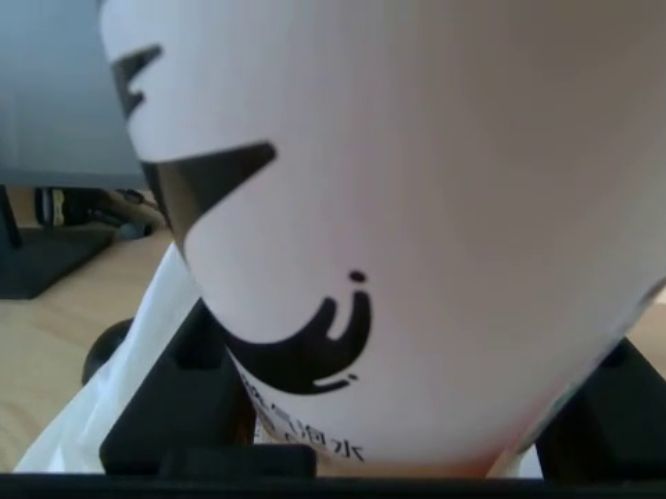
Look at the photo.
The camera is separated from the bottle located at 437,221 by 4.9 cm.
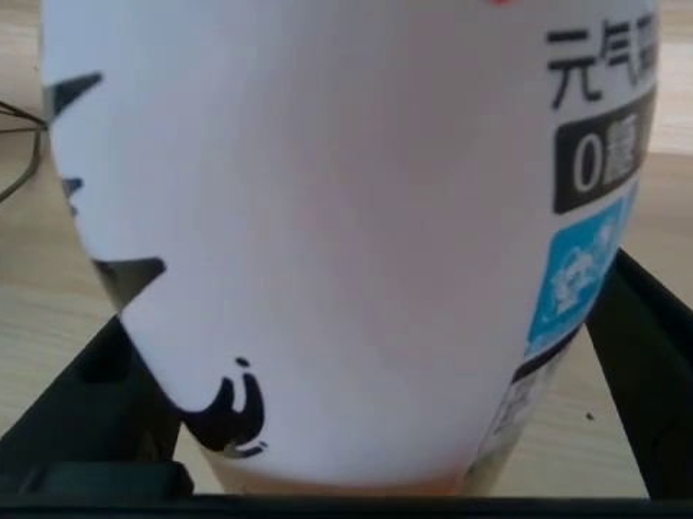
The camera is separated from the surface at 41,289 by 28.0 cm.
